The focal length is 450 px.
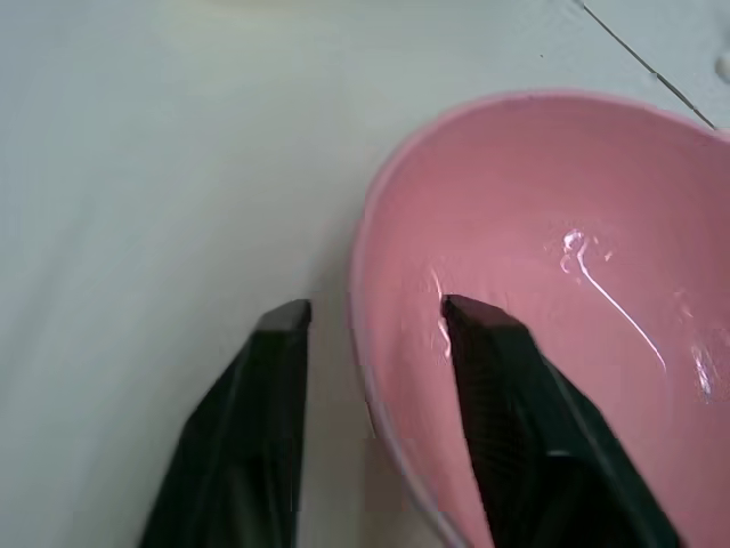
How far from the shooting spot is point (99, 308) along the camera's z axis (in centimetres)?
13.6

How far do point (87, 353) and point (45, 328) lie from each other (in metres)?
0.015

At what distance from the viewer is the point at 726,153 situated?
0.417 ft

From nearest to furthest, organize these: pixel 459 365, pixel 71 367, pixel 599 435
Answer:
pixel 599 435 → pixel 459 365 → pixel 71 367

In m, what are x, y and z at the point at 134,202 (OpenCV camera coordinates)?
(-0.078, -0.025, 0.156)

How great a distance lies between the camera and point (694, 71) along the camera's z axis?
0.833 feet

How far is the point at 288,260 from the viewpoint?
0.501 ft

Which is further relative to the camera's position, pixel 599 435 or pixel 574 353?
pixel 574 353

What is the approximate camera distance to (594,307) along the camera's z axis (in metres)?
0.150

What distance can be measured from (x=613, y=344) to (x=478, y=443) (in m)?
0.094

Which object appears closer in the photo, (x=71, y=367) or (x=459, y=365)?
(x=459, y=365)

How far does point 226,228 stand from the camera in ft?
0.511

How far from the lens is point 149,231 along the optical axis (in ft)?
0.496

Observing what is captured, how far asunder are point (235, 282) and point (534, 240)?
0.099 meters

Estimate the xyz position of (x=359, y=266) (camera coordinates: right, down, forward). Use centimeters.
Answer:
(0.0, -0.1, 9.1)

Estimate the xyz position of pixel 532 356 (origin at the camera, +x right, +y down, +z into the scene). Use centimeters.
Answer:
(2.7, 1.3, 6.9)

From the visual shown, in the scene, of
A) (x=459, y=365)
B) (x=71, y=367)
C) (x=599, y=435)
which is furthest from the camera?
(x=71, y=367)

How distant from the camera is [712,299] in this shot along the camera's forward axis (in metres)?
0.140

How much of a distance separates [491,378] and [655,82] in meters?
0.260

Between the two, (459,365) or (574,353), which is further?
(574,353)

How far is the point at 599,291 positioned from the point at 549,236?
0.085ft

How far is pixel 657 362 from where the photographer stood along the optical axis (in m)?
0.146

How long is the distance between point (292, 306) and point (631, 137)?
0.113m
